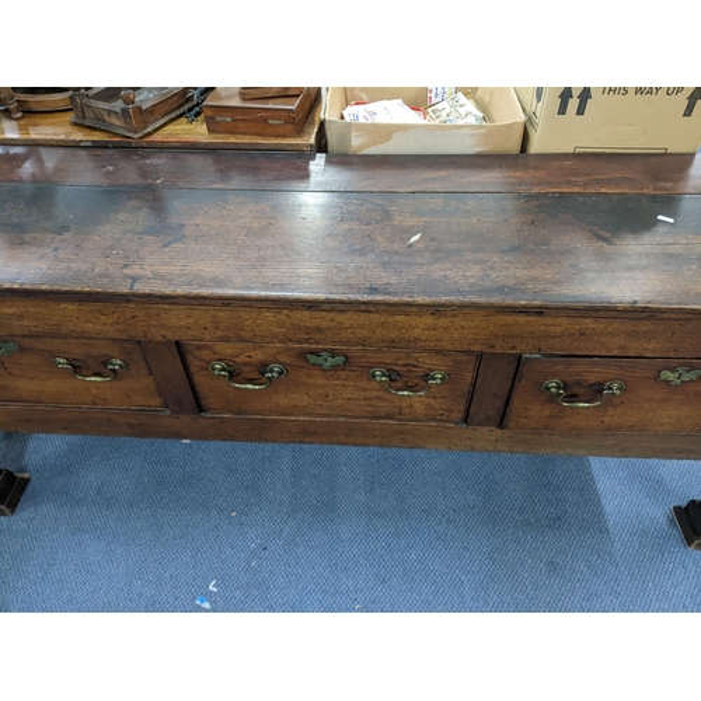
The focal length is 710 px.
Longest side of the drawer at x=330, y=380 — how long?
The true length of the drawer at x=330, y=380, not its pixel size, is 0.53 metres.

how long the cardboard box at x=424, y=132 in real life
From one end to the other, the cardboard box at x=424, y=132 is roughly 0.42 metres.

Give the depth of the drawer at x=330, y=380 relative to the camera.
The drawer at x=330, y=380 is at a depth of 1.33 metres.

